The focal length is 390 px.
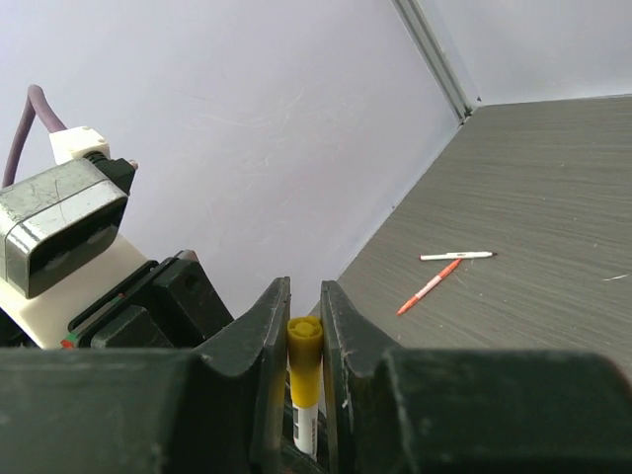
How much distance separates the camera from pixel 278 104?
71.7cm

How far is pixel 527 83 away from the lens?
0.760 m

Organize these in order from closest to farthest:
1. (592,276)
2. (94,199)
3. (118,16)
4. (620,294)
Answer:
(94,199)
(620,294)
(592,276)
(118,16)

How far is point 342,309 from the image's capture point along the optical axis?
4.31 inches

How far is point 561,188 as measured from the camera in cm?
58.1

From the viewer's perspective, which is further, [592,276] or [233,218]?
[233,218]

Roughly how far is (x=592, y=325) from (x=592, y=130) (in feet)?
1.139

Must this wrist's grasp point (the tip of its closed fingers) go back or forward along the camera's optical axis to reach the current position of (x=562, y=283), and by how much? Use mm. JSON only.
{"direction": "forward", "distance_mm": 340}

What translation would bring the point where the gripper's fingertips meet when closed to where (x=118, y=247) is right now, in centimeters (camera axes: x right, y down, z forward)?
(-8.5, -1.5, 2.5)

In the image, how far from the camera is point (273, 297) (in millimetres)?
121

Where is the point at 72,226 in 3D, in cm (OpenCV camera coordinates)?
(-7.9, -0.5, 12.8)

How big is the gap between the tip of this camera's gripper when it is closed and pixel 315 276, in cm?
70.3

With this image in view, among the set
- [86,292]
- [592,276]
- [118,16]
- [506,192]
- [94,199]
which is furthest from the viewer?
[506,192]

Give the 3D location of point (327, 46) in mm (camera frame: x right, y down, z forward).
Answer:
(32, -370, 734)

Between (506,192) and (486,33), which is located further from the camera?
(486,33)

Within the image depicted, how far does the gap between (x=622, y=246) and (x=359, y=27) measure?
23.12 inches

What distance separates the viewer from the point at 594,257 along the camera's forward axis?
0.484 meters

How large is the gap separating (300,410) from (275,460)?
5.0 centimetres

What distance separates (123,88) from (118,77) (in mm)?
16

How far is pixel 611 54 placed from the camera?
2.014 feet

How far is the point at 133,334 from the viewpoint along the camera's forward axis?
0.149 m

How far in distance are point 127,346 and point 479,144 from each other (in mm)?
776

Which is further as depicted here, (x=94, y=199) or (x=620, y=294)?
(x=620, y=294)

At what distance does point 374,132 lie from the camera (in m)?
0.834

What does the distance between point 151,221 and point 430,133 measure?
0.644 m

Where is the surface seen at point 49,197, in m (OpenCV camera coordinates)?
(-0.085, -0.014, 0.126)

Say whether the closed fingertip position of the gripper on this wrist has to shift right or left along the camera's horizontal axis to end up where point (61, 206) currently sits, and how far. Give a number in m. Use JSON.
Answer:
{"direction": "left", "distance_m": 0.080}
